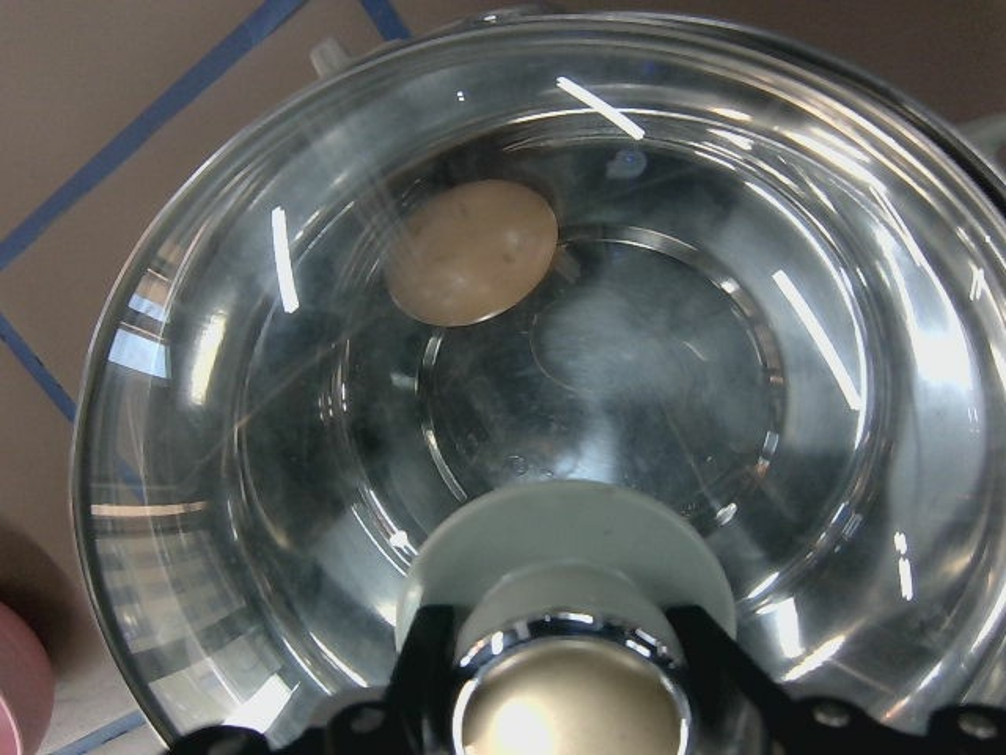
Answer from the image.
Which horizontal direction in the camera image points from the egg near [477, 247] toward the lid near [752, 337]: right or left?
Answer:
right
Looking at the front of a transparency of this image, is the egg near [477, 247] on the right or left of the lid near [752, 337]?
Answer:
left
